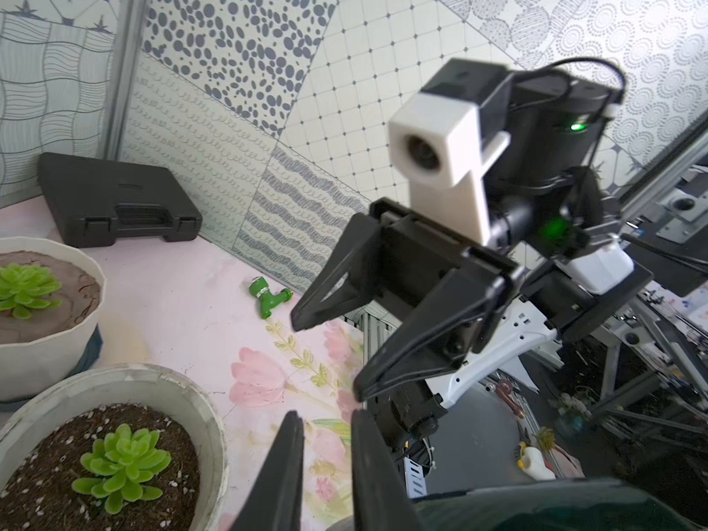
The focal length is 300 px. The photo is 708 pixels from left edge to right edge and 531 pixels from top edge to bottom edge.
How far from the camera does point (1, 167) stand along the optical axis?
43.6 centimetres

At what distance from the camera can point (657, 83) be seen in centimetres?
57.3

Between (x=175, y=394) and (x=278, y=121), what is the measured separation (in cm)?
52.5

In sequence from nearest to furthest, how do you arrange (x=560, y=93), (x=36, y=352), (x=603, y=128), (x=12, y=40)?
(x=560, y=93) < (x=603, y=128) < (x=36, y=352) < (x=12, y=40)

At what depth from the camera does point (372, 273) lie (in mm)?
211

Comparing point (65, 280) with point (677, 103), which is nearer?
point (65, 280)

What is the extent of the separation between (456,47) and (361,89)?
0.583 feet

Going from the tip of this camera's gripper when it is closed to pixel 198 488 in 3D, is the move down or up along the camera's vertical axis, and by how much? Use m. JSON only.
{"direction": "down", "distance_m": 0.143}

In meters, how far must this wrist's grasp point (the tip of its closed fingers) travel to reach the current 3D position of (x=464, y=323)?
0.09

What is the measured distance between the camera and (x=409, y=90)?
0.58 m

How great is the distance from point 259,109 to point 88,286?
1.471 ft

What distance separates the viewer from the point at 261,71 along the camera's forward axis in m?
0.57

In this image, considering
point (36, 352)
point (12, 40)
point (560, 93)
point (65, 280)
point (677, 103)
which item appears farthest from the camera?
point (677, 103)

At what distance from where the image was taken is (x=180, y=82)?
1.926 ft

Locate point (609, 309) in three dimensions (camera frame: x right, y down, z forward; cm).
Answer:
(33.7, 5.3, 43.1)

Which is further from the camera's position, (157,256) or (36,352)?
(157,256)

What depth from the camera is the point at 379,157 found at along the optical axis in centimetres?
63.9

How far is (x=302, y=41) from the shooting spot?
0.55 metres

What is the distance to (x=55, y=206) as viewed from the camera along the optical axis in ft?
1.45

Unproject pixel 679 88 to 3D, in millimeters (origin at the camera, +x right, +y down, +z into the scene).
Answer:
(572, -295, 578)

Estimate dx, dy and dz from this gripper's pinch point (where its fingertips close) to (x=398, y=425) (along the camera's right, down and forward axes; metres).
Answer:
(0.077, 0.189, 0.392)

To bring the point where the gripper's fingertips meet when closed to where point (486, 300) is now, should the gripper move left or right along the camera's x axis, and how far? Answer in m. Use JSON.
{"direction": "right", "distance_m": 0.074}

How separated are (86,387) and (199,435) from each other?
0.11 metres

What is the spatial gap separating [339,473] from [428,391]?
0.590ft

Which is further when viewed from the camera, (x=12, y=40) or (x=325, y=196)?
(x=325, y=196)

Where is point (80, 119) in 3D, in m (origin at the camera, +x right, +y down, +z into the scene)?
(-0.549, -0.275, 0.539)

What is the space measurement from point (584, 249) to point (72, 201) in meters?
0.68
